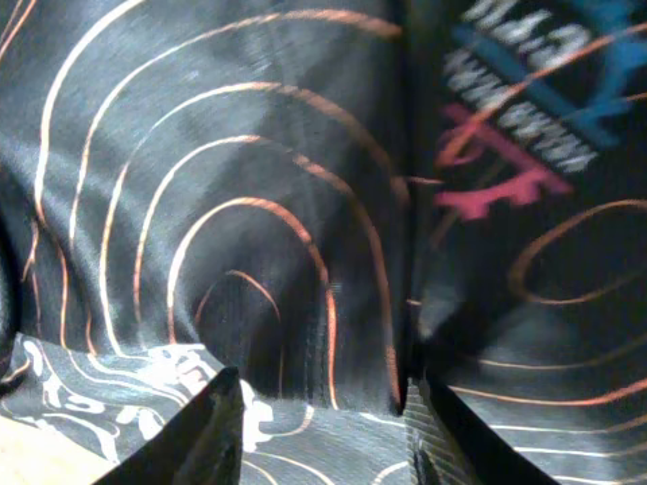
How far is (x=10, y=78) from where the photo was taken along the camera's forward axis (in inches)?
4.28

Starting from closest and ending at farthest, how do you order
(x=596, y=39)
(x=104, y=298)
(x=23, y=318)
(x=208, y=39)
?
(x=596, y=39) < (x=208, y=39) < (x=104, y=298) < (x=23, y=318)

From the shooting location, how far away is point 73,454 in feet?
0.619

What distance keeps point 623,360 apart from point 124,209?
0.116m

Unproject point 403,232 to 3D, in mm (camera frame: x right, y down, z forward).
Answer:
(16, -2, 87)

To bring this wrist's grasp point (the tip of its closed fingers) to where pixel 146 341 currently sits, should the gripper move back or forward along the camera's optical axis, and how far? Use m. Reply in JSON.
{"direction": "forward", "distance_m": 0.029}

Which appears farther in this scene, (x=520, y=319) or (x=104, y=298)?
(x=104, y=298)

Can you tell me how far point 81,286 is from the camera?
12.8 cm

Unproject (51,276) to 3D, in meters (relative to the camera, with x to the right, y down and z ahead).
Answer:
(-0.084, 0.011, 0.133)

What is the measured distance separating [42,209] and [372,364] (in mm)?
100

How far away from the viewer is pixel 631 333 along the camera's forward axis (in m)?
0.080

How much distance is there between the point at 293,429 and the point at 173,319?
4.4cm

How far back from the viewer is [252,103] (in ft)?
0.286

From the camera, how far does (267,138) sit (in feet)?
0.292

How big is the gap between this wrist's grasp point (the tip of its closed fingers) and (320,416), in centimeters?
2.2

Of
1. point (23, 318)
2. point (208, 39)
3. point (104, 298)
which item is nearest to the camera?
point (208, 39)

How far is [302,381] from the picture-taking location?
0.348 ft

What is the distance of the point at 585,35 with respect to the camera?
6.4cm

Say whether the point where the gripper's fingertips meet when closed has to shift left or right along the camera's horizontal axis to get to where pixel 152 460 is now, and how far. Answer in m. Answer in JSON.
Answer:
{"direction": "left", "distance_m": 0.022}

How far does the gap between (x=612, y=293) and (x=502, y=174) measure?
3.0 cm

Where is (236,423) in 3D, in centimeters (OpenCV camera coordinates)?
(-1.7, 3.6, 8.6)

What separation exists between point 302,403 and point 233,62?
81 mm

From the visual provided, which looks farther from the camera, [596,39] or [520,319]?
[520,319]

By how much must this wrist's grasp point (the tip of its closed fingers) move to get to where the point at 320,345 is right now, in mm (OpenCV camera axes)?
(0, -10, 7)

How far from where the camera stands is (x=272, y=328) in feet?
0.342
